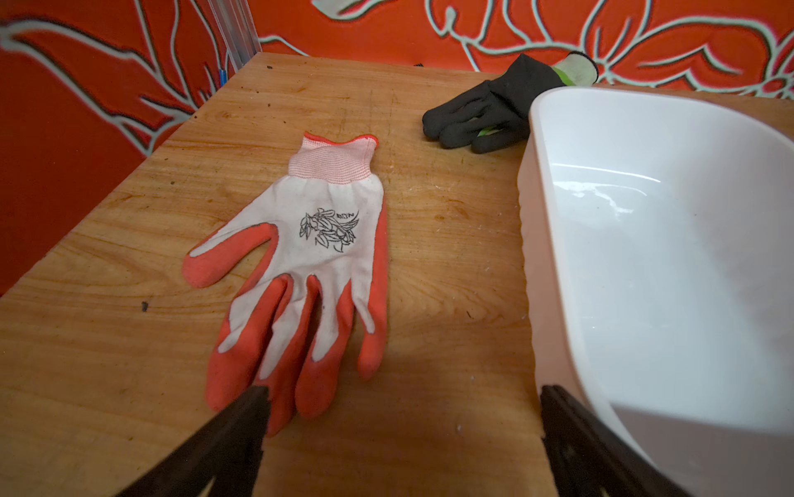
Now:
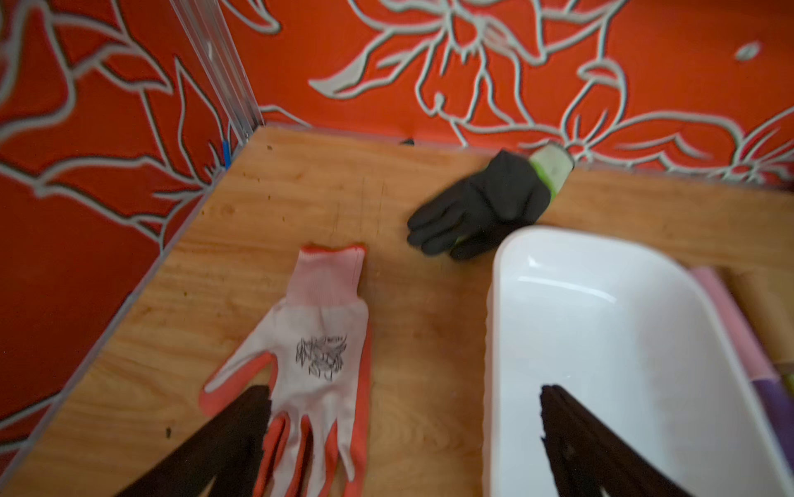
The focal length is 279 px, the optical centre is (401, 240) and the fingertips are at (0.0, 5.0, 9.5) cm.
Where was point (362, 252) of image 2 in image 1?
[374, 141]
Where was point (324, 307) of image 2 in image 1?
[332, 185]
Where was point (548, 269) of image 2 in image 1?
[582, 152]
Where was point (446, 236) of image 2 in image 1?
[468, 122]
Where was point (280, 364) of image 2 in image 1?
[281, 236]
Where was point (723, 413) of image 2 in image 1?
out of view
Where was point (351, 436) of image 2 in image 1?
[369, 295]
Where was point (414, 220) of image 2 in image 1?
[431, 112]
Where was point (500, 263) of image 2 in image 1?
[539, 117]
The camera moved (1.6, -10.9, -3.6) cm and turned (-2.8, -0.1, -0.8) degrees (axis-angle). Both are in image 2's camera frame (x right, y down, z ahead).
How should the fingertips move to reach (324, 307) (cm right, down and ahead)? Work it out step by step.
Same point in image 1: (332, 185)
Lens distortion: small
Corrected for the turn = (332, 185) rotated by (2.8, 0.1, 0.8) degrees = (333, 170)
Shift in y = 170 - 307 = -137 px
Pixels from centre = 170 - 240 = -70 px
Depth = (focal length * move down - pixels from centre * move ahead) / shift = (279 * (-10.9) - (-70) * (-3.6)) / (-137) = (-3041.1 - 252) / (-137) = -3293.1 / (-137) = 24.0 cm
Right of the camera ≈ -6.6 cm
Down from the camera ≈ 5.4 cm
Offset = (right, down, depth) - fingertips = (-6.6, 5.4, 24.0) - (0.0, 5.0, 9.5) = (-6.6, 0.4, 14.5) cm
If I closed now, would that point be between the fingertips? no
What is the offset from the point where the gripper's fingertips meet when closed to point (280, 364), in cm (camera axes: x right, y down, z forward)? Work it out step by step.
Same point in image 1: (281, 236)
Lens distortion: small
Corrected for the turn = (281, 236) rotated by (2.8, 0.1, 0.8) degrees = (281, 221)
Shift in y = 221 - 364 = -143 px
Pixels from centre = 221 - 240 = -19 px
Depth = (focal length * move down - pixels from centre * move ahead) / shift = (279 * (-10.9) - (-19) * (-3.6)) / (-143) = (-3041.1 - 68.4) / (-143) = -3109.5 / (-143) = 21.7 cm
Right of the camera ≈ -9.5 cm
Down from the camera ≈ 9.1 cm
Offset = (right, down, depth) - fingertips = (-9.5, 9.1, 21.7) - (0.0, 5.0, 9.5) = (-9.5, 4.1, 12.2) cm
If I closed now, would that point be between the fingertips? no
